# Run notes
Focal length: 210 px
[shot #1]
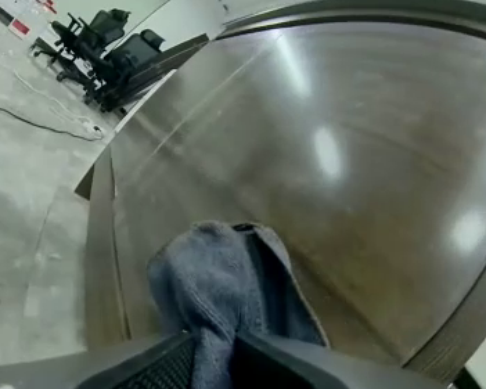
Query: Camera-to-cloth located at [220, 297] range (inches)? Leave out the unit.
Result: 3.8
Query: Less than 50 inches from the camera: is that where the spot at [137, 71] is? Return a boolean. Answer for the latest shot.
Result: False
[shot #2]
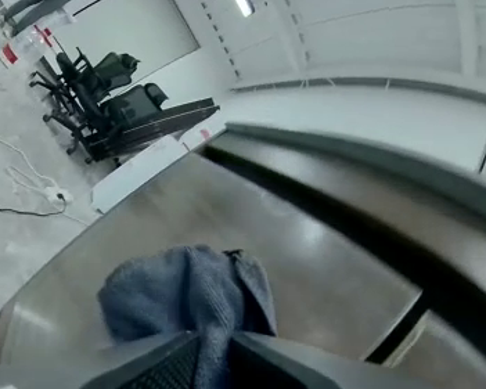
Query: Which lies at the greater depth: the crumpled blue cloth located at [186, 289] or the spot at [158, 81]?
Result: spot at [158, 81]
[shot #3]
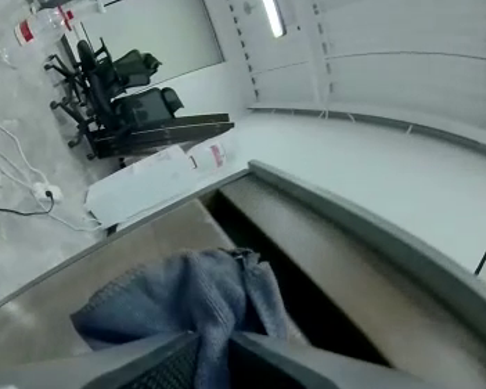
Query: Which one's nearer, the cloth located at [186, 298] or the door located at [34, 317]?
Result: cloth
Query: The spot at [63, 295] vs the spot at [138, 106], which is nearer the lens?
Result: spot at [63, 295]
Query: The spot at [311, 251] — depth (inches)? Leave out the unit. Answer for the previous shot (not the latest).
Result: 5.0
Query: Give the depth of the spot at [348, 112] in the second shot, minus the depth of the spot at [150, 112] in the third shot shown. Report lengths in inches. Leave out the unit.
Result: -19.3
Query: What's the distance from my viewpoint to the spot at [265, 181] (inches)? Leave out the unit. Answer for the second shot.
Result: 8.2
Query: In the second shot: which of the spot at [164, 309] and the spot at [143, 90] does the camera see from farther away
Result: spot at [143, 90]
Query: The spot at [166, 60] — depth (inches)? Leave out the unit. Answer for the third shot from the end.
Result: 95.9
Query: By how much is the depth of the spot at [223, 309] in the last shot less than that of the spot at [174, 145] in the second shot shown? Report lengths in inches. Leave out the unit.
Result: 58.8
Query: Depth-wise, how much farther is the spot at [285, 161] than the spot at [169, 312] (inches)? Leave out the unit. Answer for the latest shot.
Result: 61.5
